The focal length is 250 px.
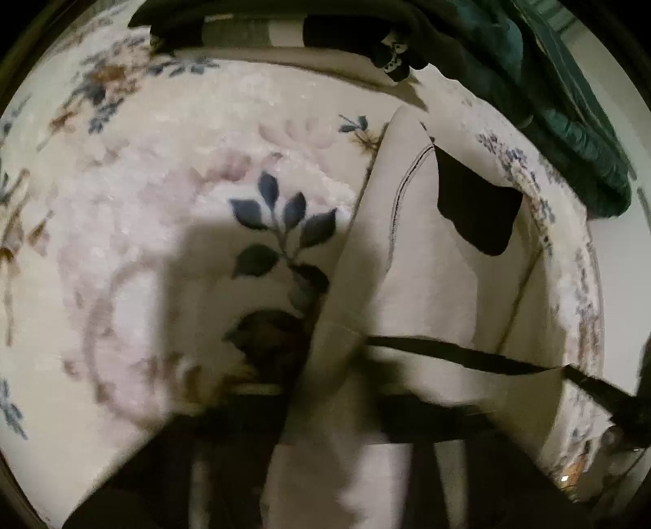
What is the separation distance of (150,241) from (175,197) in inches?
1.23

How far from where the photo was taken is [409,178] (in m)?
0.178

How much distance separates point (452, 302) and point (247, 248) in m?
0.146

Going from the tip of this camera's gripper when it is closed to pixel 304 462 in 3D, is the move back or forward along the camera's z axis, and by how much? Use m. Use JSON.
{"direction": "back", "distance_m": 0.033}

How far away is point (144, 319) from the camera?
106 mm

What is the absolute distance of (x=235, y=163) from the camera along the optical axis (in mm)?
144

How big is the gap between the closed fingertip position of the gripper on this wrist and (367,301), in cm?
3.3

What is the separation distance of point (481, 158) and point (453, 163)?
0.317 ft

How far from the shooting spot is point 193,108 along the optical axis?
5.52 inches

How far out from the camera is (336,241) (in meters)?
0.156

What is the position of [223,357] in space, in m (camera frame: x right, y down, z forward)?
(-0.053, 0.042, 0.118)

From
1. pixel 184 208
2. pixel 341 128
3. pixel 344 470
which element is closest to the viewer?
pixel 344 470

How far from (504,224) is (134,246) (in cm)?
33.8

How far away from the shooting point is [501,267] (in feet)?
0.693

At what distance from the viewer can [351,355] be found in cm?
12.4

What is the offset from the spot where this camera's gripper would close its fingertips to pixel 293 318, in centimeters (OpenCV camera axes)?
(-1.7, -1.2, 0.5)

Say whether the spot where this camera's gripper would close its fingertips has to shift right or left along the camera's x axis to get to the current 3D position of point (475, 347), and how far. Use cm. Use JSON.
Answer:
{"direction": "right", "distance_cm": 12.3}

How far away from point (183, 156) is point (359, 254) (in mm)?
133

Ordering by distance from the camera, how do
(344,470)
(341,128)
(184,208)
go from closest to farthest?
(344,470) → (184,208) → (341,128)

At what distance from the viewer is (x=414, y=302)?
15.4 cm

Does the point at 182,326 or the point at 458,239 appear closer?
the point at 182,326

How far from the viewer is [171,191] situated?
0.126 m

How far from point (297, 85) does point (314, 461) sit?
0.278 metres

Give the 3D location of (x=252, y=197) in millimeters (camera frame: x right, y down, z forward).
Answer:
(-44, -48, 143)

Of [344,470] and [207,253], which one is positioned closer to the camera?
[344,470]

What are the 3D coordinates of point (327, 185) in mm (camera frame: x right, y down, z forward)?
(2, -62, 163)

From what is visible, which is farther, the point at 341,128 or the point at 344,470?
the point at 341,128
